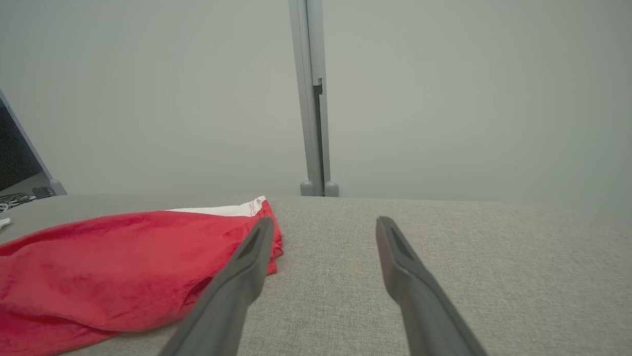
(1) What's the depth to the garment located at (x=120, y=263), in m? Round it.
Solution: 0.22 m
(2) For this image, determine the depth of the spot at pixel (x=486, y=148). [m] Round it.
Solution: 0.59 m
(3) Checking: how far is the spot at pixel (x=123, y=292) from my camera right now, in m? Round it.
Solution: 0.19 m
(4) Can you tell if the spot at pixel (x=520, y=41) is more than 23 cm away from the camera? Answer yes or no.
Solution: yes
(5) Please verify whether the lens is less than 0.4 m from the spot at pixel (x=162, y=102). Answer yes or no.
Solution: no
